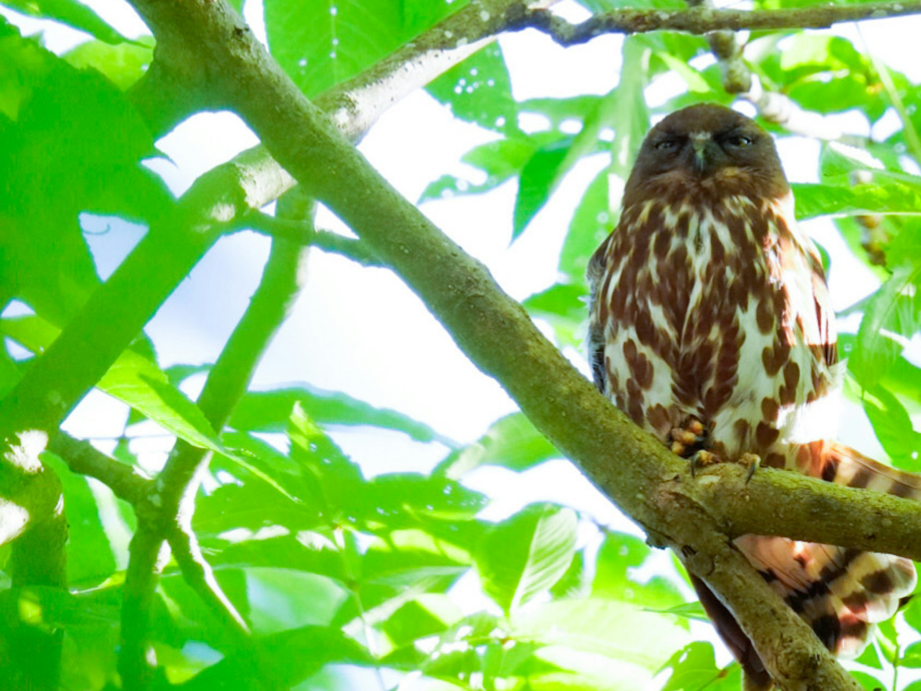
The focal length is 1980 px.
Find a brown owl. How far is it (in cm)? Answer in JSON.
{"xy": [739, 358], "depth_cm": 105.7}
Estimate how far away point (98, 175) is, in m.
0.46
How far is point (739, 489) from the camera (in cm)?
68.7
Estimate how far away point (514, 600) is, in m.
0.68
